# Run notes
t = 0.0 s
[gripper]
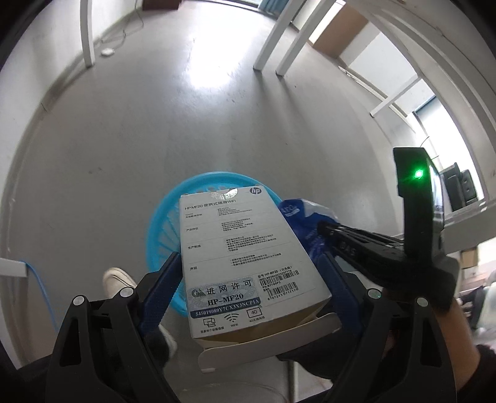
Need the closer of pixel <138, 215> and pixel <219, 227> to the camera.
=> pixel <219, 227>
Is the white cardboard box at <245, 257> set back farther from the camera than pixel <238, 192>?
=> no
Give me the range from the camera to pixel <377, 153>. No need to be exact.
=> 1128 millimeters
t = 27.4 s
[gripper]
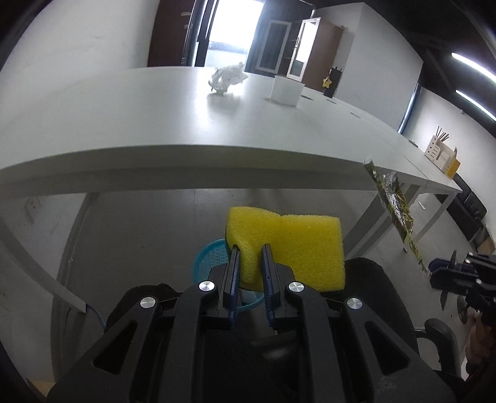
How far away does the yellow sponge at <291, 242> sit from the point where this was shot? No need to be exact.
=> 128 millimeters
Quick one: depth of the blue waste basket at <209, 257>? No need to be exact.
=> 683 millimeters
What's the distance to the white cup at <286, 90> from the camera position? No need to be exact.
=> 348 millimeters
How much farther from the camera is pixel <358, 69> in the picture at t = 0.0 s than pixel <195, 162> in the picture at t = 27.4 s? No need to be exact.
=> 1427 millimeters
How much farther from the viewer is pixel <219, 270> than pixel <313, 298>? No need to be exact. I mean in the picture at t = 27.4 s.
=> 23 millimeters
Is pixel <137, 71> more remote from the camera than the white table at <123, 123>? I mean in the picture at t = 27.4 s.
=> yes
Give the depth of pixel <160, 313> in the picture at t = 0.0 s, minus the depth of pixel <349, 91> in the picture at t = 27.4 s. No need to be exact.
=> -1936 millimeters
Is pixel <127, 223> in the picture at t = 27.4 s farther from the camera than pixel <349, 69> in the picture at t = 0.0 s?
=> no
